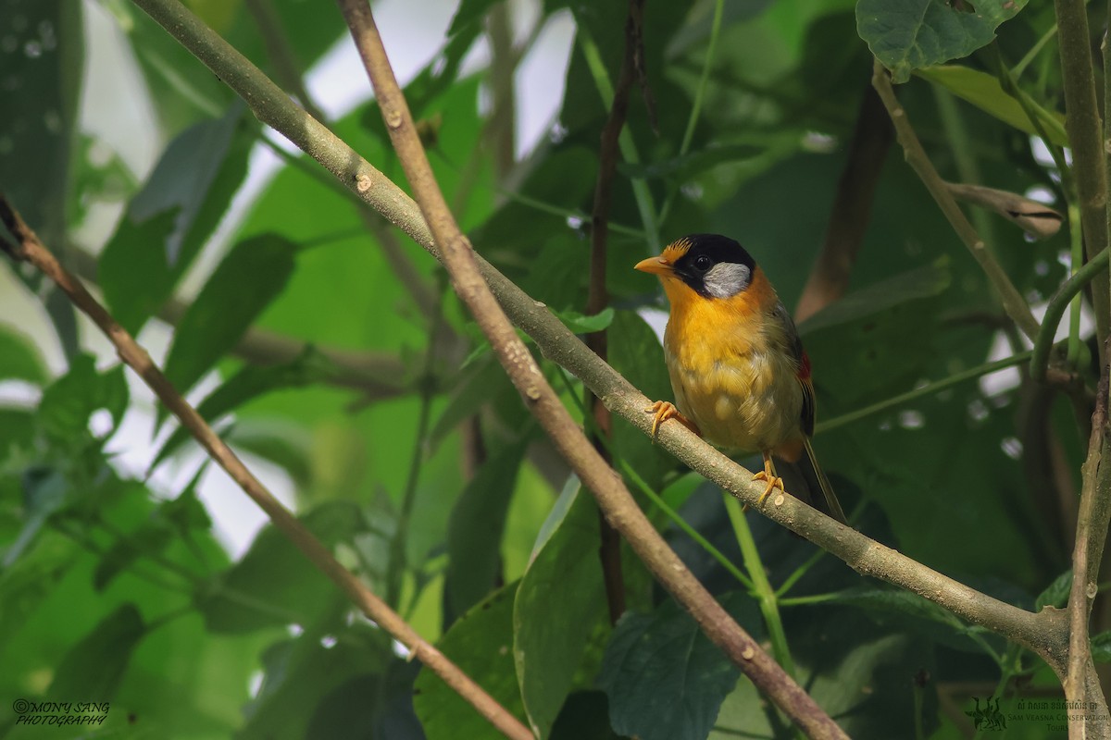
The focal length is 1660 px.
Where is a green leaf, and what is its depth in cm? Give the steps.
Pixel: (172, 216)
Endpoints: (112, 314), (241, 105)
Size in the image = √((241 − 112)² + (314 − 105)²) = 246 px
True size ≈ 11.5 cm
Depth = focal length × true size / size in the image = 1660 × 11.5 / 246 = 77.6 cm
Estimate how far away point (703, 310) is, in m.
0.83
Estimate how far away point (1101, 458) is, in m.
0.56
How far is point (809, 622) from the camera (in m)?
0.72
